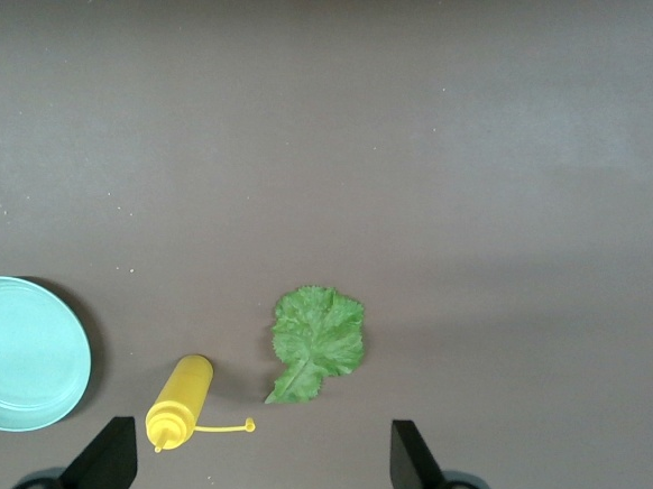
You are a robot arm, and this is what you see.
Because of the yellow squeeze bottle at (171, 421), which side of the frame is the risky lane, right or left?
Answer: left
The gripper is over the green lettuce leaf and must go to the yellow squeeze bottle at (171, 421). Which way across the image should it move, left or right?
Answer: left
